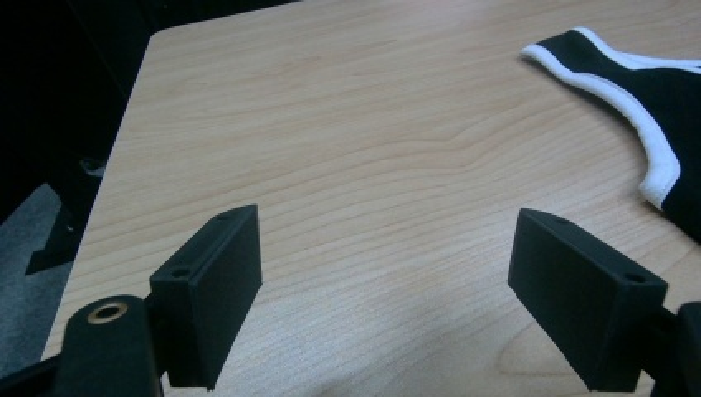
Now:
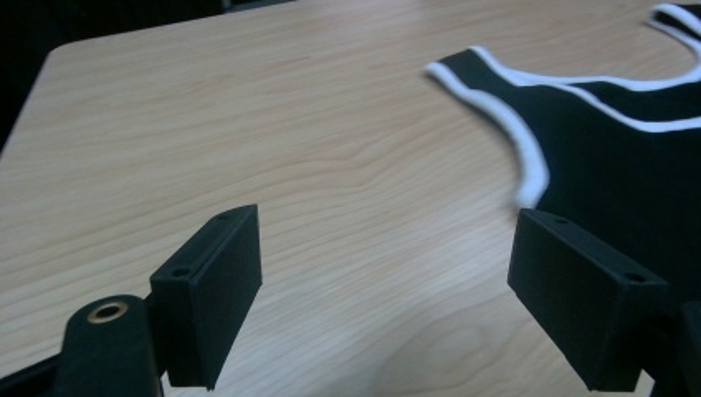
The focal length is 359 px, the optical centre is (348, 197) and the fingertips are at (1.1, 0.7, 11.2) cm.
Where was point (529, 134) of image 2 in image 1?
[650, 120]
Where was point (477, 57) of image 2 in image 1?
[582, 39]
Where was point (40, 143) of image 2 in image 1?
[149, 117]
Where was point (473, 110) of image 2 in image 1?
[581, 94]
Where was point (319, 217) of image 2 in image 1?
[422, 196]
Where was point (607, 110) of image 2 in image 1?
out of view
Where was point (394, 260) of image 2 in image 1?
[506, 242]
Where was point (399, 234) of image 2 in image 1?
[509, 216]
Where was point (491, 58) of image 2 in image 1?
[599, 40]
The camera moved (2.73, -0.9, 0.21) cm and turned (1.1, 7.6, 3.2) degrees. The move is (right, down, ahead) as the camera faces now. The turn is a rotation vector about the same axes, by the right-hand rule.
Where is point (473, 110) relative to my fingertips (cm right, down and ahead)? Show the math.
Same point in image 1: (581, 94)
Lens distortion: small
With the camera's turn undone = (581, 94) rotated by (-1.1, -7.6, -3.2) degrees = (512, 98)
Disparity in x = 512 - 473 = 39 px
Pixels from centre = 512 - 348 = 164 px
Depth = (focal length * move right - pixels from centre * move ahead) / disparity = (359 * 2.73 - 164 * 0.21) / 39 = (980.07 - 34.44) / 39 = 945.63 / 39 = 24.2 cm
Right of the camera = (x - centre x) * depth / focal length = (473 - 348) * 24.2 / 359 = 8.4 cm
Down from the camera = (y - centre y) * depth / focal length = (110 - 197) * 24.2 / 359 = -5.9 cm
Offset = (right, down, depth) - fingertips = (8.4, -5.9, 24.2) - (1.1, 0.7, 11.2) = (7.3, -6.6, 13.0) cm
Between the fingers? no
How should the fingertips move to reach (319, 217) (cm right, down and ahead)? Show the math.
Same point in image 1: (422, 196)
Lens distortion: small
With the camera's turn undone = (422, 196) rotated by (-1.1, -7.6, -3.2) degrees = (373, 200)
Disparity in x = 373 - 319 = 54 px
Pixels from centre = 373 - 348 = 25 px
Depth = (focal length * move right - pixels from centre * move ahead) / disparity = (359 * 2.73 - 25 * 0.21) / 54 = (980.07 - 5.25) / 54 = 974.82 / 54 = 18.1 cm
Right of the camera = (x - centre x) * depth / focal length = (319 - 348) * 18.1 / 359 = -1.5 cm
Down from the camera = (y - centre y) * depth / focal length = (217 - 197) * 18.1 / 359 = 1.0 cm
Offset = (right, down, depth) - fingertips = (-1.5, 1.0, 18.1) - (1.1, 0.7, 11.2) = (-2.6, 0.3, 6.9) cm
Between the fingers? no
